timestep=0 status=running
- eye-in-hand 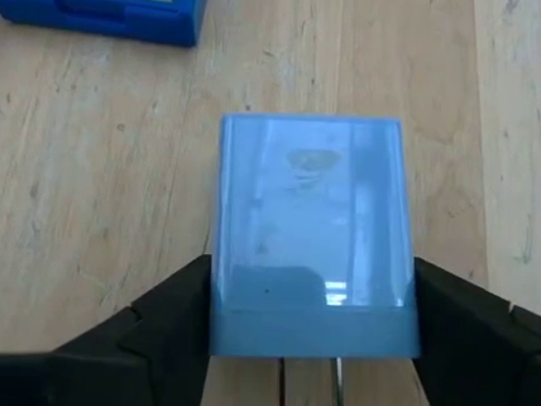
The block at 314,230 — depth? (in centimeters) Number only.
8.7

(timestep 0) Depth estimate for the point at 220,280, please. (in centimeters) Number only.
8.4

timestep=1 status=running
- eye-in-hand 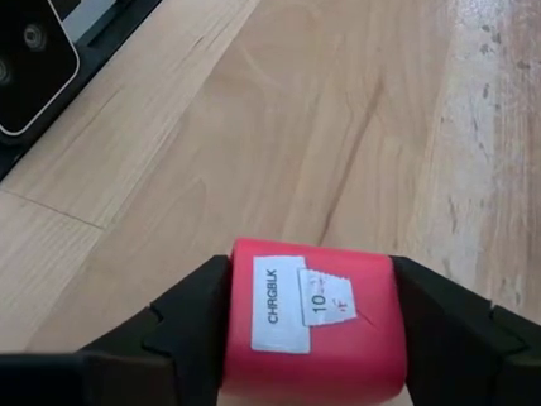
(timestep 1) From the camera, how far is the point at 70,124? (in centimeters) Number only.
14.7

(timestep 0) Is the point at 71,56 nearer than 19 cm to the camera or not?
Yes.

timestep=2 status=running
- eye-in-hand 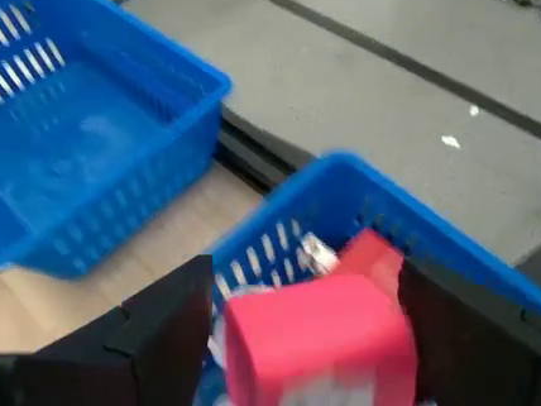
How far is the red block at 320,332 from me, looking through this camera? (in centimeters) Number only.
9.4

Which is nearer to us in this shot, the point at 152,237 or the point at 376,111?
point at 152,237

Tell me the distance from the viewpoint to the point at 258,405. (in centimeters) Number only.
9.1

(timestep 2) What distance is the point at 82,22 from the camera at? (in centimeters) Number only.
23.0

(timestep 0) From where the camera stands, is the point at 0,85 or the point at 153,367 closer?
point at 153,367

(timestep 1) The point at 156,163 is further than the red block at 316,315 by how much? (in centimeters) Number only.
5.5

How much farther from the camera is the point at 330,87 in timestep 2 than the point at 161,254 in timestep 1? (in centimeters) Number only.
132.6

